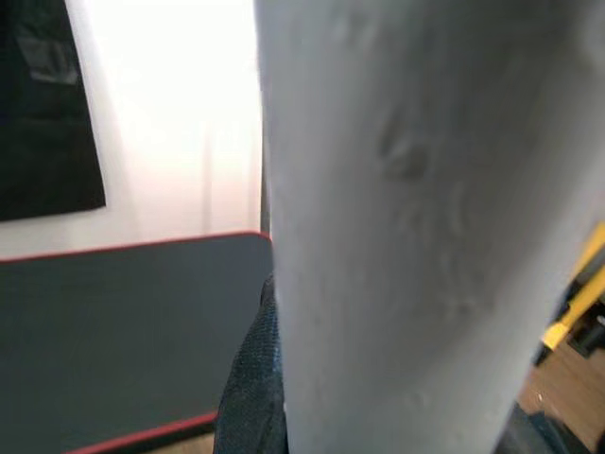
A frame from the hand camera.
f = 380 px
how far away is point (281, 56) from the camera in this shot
The depth is 4 cm.
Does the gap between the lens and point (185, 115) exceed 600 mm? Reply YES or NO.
YES
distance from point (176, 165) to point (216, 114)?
Estimated: 15 cm.
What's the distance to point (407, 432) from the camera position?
It's roughly 5 cm from the lens.
